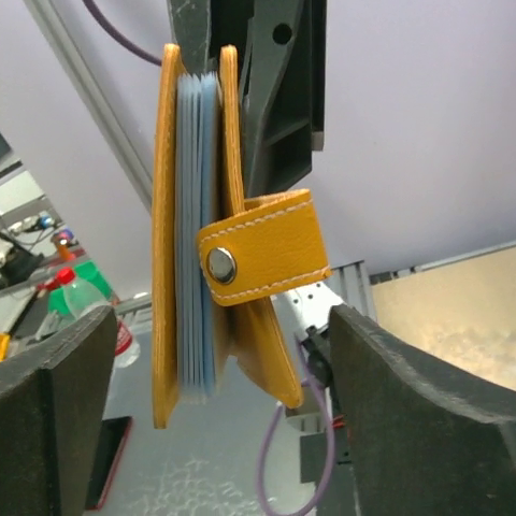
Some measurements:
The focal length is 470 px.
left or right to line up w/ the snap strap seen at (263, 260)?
right
